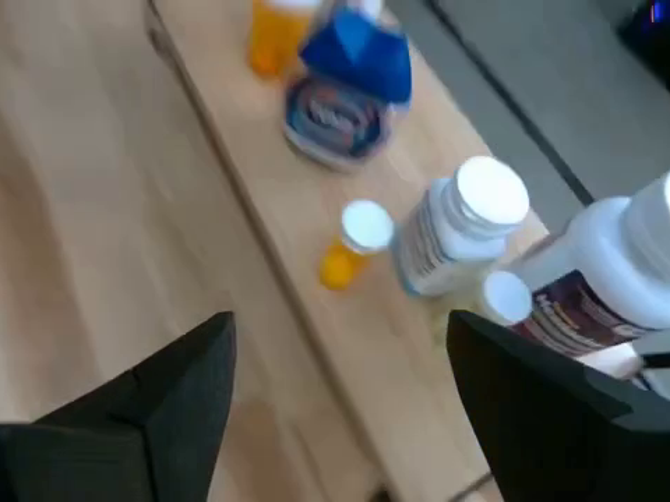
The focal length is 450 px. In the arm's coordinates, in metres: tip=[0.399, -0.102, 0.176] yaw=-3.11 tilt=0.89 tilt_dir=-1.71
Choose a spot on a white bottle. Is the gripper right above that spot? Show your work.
White bottle: pixel (624, 276)
Where the gripper would land: (260, 431)
Gap right in the image: about 0.136 m
Gap up in the image: about 0.047 m
Image right, in the arm's axes = (cos(yaw), sin(yaw)) = (cos(-3.11), sin(-3.11)) = (-1.000, -0.032)
Image up, in the arm's axes = (-sin(yaw), cos(yaw)) = (0.032, -1.000)
Move = gap right * image right + gap up * image up = 0.136 * (-1.000, -0.032) + 0.047 * (0.032, -1.000) = (-0.134, -0.051) m
New position = tip + move = (0.399, -0.102) + (-0.134, -0.051) = (0.265, -0.153) m
Length of the move = sqrt((-0.134)^2 + (-0.051)^2) = 0.143 m
Lined up (within 0.02 m)? 0.143 >= 0.02, so no
